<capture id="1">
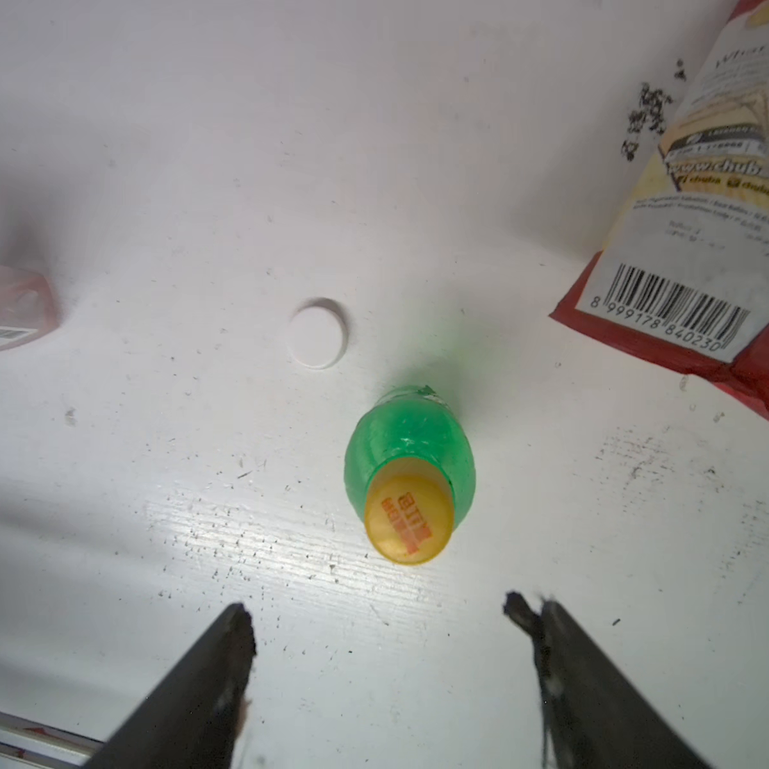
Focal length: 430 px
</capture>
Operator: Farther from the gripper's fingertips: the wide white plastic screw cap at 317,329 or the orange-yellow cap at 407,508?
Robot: The wide white plastic screw cap.
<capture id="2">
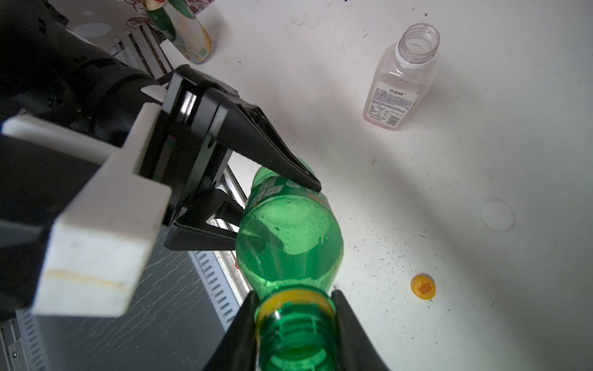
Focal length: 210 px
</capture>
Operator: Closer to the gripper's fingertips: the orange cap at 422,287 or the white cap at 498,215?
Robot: The orange cap.
